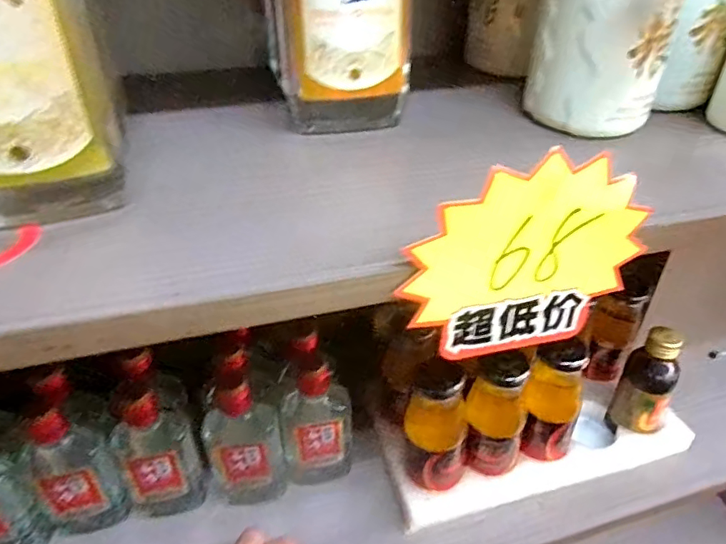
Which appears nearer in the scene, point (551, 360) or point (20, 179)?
point (20, 179)

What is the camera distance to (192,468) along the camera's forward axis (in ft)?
1.538

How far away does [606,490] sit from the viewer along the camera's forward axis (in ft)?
1.671

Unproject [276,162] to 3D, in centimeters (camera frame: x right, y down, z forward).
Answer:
(-6.3, -8.1, 40.3)

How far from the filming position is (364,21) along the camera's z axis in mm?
309

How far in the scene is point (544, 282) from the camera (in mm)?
262

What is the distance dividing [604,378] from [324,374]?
30.7cm

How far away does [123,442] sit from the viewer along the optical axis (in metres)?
0.422

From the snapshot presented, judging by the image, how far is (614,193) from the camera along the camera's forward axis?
0.789 ft

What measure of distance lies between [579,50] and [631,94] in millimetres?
43

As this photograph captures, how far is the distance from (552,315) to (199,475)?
0.356 m

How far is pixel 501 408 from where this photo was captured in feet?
1.497

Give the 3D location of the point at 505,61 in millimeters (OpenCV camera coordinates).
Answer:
(114, -168, 430)

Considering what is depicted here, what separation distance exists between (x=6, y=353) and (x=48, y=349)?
14 millimetres

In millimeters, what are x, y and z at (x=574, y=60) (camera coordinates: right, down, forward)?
(128, -128, 323)

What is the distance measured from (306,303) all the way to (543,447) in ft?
1.107

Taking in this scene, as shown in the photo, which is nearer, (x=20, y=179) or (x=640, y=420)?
(x=20, y=179)

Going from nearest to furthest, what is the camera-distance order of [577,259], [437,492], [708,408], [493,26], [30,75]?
[30,75] < [577,259] < [493,26] < [437,492] < [708,408]

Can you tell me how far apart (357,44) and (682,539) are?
0.815 meters

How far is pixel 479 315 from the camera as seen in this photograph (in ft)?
0.859

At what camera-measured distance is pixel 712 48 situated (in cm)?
35.5

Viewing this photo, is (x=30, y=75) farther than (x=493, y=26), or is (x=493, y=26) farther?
(x=493, y=26)

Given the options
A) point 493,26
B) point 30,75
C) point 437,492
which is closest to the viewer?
point 30,75
